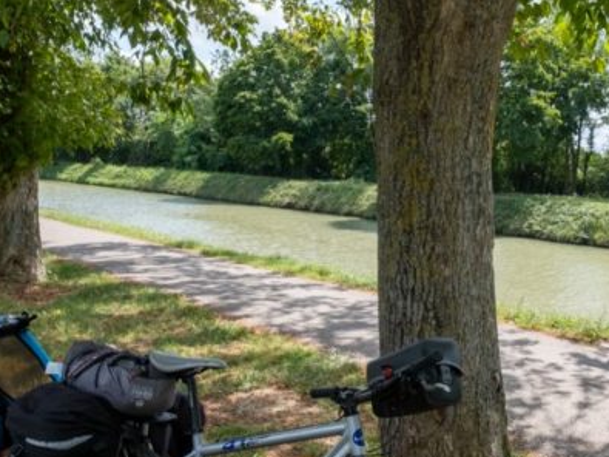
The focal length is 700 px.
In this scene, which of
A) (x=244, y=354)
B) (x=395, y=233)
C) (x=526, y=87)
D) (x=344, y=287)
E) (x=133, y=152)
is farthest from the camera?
(x=133, y=152)

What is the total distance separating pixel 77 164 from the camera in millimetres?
51680

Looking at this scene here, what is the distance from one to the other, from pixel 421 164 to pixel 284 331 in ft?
15.3

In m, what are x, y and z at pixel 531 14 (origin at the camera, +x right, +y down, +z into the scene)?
(1.62, -1.50, 4.88)

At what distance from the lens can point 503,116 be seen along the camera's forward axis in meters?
30.2

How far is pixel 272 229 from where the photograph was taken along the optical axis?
22.9 meters

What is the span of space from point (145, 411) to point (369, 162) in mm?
37133

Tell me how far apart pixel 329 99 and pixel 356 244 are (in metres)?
21.4

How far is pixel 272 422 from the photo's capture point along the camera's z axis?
4582 millimetres

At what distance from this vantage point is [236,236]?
66.1 feet

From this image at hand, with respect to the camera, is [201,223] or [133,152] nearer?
[201,223]

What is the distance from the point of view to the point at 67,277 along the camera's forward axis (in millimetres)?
10556

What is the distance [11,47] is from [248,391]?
5384 millimetres

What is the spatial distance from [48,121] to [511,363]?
5.97 metres

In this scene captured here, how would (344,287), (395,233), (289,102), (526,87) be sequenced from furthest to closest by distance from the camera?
1. (289,102)
2. (526,87)
3. (344,287)
4. (395,233)

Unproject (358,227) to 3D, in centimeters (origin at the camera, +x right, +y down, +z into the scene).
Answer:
(201, 2, 2469)

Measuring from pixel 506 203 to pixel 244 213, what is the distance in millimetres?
10623

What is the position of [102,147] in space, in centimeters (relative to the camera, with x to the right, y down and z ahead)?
(-259, -104, 1001)

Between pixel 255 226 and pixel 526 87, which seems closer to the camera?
pixel 255 226

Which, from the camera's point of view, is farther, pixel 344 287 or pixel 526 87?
pixel 526 87

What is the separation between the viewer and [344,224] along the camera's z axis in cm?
2558

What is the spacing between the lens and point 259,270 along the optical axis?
456 inches

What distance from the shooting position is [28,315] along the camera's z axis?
338 centimetres
